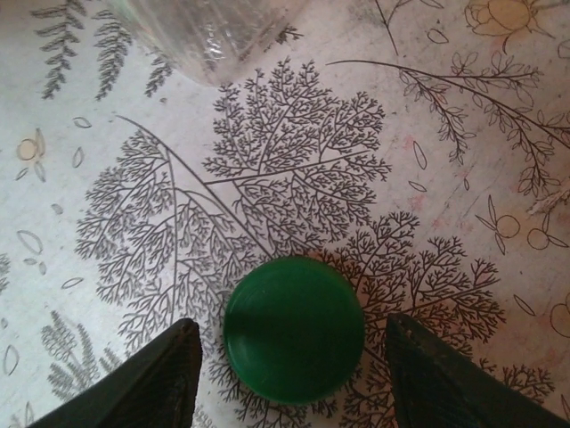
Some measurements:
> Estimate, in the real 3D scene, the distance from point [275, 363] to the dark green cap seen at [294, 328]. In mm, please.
11 mm
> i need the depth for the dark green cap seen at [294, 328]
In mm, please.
93 mm
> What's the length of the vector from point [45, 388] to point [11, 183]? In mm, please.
69 mm
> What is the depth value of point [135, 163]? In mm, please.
115 mm
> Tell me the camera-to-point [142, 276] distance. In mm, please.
111 mm
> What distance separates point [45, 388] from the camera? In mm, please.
110 mm
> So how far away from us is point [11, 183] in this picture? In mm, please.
118 mm
